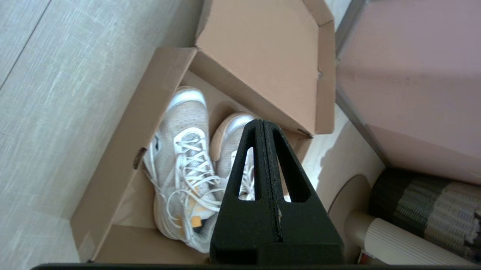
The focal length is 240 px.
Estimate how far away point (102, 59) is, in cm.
32.3
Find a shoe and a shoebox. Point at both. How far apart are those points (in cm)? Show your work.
Shoe: pixel (186, 181), depth ≈ 36.8 cm
Shoebox: pixel (257, 64), depth ≈ 37.9 cm
Offset in the image plane ≈ 21.1 cm
Depth offset = 37.9 − 36.8 = 1.1 cm
Straight-line distance = √(offset in the image plane² + depth offset²) = √(21.1² + 1.1²) = 21.1 cm
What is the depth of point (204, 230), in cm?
39.5
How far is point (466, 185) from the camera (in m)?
0.874
